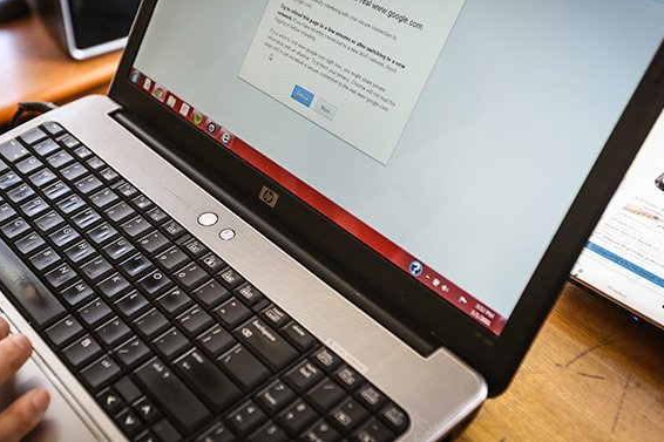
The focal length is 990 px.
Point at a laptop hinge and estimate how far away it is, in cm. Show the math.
Location: (272, 233)
Endpoints: (115, 111), (429, 353)
Size in pixels = √((429 − 115)² + (353 − 111)²) = 396 px
True size ≈ 30.0 cm
Distance from the camera = focal length × true size ÷ size in pixels = 990 × 30.0 ÷ 396 = 75.0 cm
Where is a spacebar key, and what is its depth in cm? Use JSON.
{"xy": [18, 279], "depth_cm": 72.7}
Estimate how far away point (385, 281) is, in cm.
70.0
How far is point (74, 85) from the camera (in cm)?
103.6
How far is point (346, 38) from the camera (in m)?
0.725
